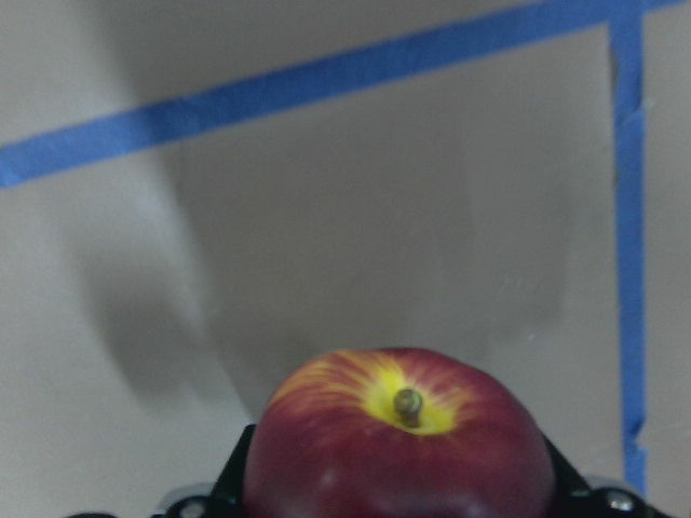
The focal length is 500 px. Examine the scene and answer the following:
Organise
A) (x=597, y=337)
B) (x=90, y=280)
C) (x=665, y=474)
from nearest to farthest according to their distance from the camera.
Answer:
1. (x=90, y=280)
2. (x=597, y=337)
3. (x=665, y=474)

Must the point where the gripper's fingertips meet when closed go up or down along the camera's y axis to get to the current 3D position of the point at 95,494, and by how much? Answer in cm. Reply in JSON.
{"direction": "down", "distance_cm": 1.9}

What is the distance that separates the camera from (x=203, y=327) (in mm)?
151

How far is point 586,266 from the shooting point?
167 millimetres

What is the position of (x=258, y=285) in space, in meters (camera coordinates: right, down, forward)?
(-0.027, 0.007, 0.149)

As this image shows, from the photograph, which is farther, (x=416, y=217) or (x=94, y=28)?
(x=416, y=217)

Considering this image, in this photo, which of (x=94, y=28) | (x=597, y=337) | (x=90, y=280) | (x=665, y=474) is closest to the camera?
(x=94, y=28)

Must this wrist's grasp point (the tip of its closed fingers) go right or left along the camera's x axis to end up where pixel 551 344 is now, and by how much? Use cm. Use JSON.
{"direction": "right", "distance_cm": 5.9}

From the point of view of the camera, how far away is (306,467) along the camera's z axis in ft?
0.355

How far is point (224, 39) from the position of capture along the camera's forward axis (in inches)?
4.94

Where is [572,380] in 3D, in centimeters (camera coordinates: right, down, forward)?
(8.2, 4.4, 18.2)

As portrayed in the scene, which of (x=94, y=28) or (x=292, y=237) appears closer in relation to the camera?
(x=94, y=28)

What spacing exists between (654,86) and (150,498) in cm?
20.7

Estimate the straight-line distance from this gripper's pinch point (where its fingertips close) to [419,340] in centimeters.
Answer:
3.3

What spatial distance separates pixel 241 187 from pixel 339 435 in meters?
0.071

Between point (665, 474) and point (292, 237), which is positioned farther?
point (665, 474)

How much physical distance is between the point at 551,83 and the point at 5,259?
159mm

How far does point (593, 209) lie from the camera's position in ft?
0.525

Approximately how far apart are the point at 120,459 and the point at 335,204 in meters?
0.108

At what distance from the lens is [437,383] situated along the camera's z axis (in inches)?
5.32

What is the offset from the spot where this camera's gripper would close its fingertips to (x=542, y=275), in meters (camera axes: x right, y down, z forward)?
(0.052, -0.053, 0.005)

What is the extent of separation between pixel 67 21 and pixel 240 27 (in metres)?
0.041

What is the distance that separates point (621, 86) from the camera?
0.484ft

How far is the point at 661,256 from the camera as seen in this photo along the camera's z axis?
6.71 inches

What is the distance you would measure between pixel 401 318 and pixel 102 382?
9.4cm

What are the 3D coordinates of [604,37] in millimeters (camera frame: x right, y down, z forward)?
(73, -64, 142)

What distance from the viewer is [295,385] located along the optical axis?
0.435ft
